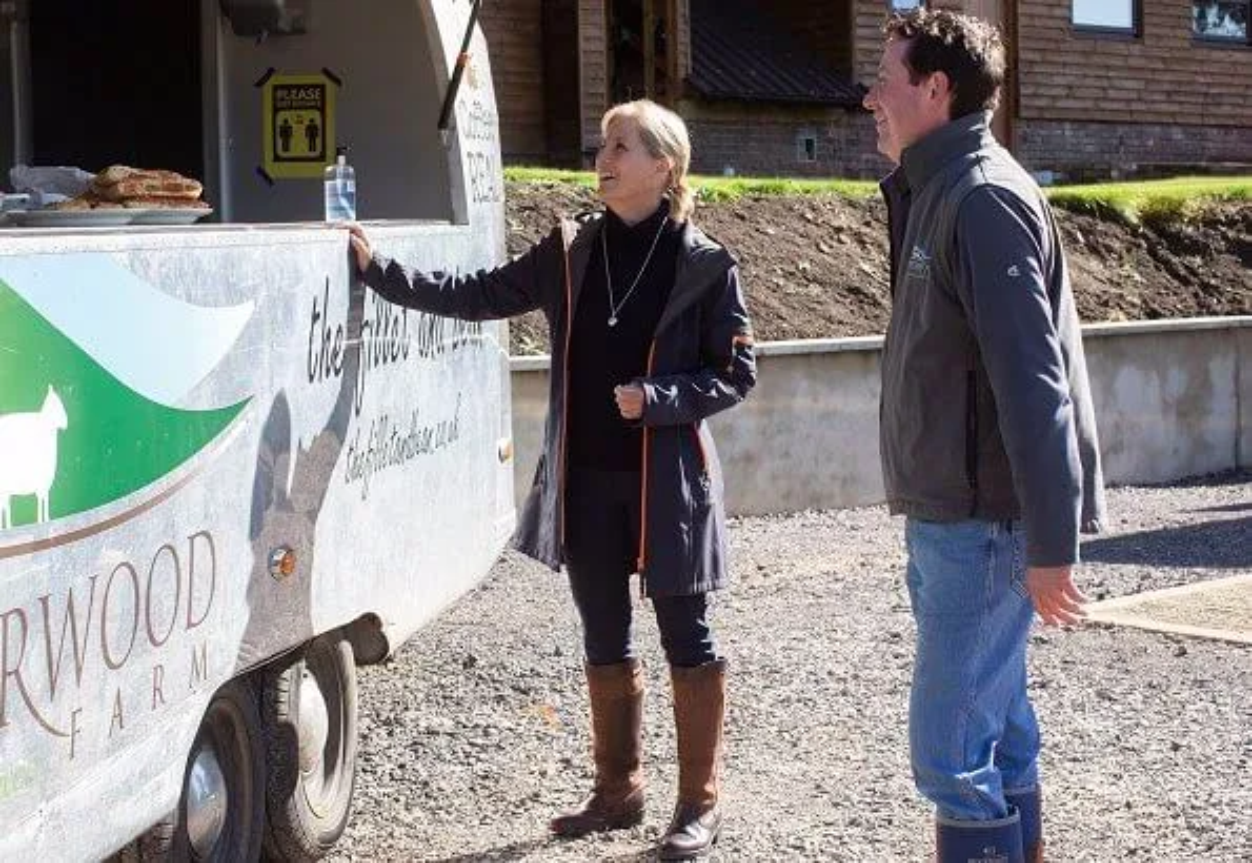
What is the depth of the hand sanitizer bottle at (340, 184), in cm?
878.7
